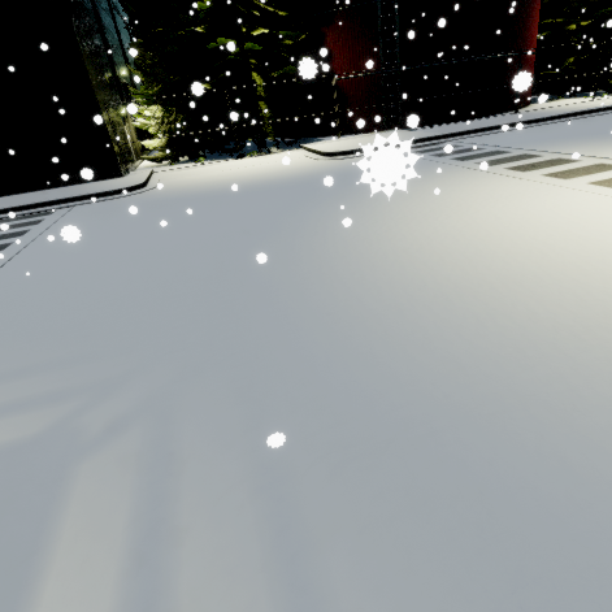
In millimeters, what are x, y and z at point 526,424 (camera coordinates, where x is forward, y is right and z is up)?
(3092, 1697, -908)

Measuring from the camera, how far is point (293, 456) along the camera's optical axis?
10.4 feet

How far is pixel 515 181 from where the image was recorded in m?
9.96

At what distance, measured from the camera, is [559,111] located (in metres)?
21.9

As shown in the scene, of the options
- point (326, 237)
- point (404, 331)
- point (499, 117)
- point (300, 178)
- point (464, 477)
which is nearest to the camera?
point (464, 477)

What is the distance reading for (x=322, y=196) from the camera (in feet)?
37.0

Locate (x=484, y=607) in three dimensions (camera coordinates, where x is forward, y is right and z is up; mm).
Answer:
(2064, 920, -1555)

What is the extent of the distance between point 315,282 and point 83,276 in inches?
182

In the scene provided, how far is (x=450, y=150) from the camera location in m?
6.13

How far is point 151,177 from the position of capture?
19.1 m

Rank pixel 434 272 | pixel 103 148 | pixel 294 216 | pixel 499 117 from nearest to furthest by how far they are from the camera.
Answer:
pixel 434 272
pixel 294 216
pixel 103 148
pixel 499 117

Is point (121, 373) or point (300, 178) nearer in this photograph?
point (121, 373)

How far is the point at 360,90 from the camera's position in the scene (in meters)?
23.3

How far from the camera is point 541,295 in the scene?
483 centimetres

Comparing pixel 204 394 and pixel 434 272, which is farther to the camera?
pixel 434 272

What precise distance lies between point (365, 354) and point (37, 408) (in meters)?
3.36

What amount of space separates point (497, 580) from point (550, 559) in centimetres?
33

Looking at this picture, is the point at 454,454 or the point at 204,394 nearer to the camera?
the point at 454,454

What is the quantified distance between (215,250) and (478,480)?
6.66 meters

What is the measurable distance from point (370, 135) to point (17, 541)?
71.1 ft

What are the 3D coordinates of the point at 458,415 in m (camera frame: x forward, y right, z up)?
(3.29, 1.24, -0.89)

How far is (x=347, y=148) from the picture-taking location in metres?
17.7

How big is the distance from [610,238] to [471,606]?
19.8 feet
